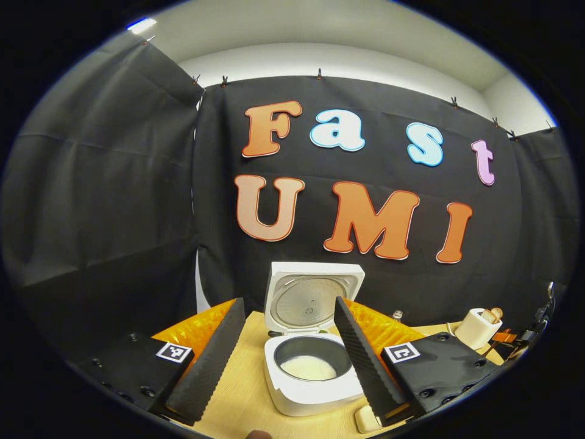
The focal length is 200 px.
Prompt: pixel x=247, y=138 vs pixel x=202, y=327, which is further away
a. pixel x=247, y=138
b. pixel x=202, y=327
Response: a.

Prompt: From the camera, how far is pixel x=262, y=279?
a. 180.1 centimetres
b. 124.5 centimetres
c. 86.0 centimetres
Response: c.

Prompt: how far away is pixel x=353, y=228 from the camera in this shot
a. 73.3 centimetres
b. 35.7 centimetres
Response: a.

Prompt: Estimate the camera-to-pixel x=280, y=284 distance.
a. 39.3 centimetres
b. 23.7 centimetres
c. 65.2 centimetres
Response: a.

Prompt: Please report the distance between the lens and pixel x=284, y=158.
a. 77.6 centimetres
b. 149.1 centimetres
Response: a.

